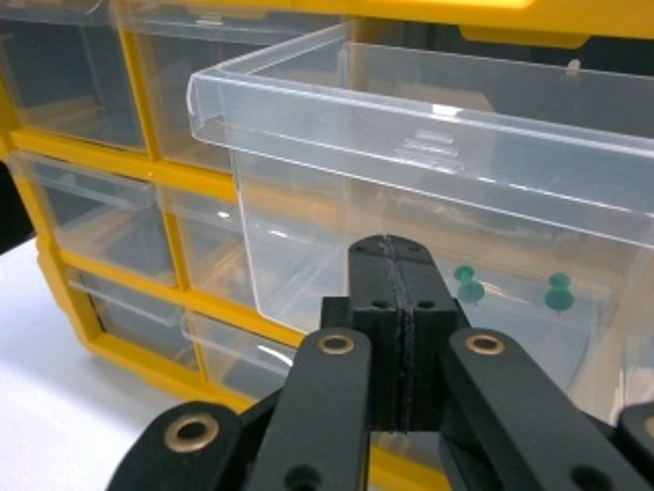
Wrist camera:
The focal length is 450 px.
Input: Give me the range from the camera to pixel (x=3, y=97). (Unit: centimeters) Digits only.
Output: 29.2
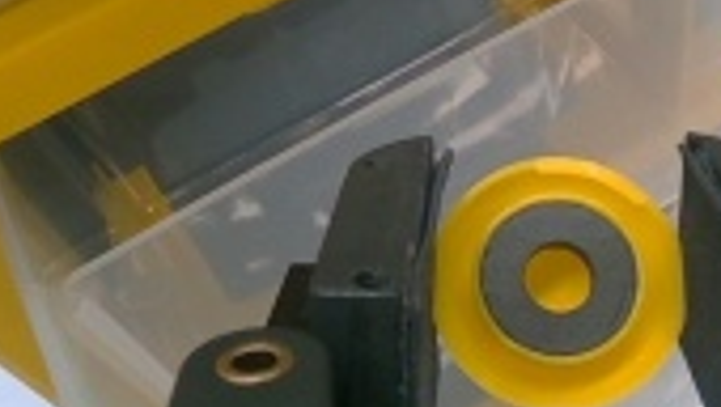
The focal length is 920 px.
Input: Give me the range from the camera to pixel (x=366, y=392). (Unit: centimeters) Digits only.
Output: 7.8
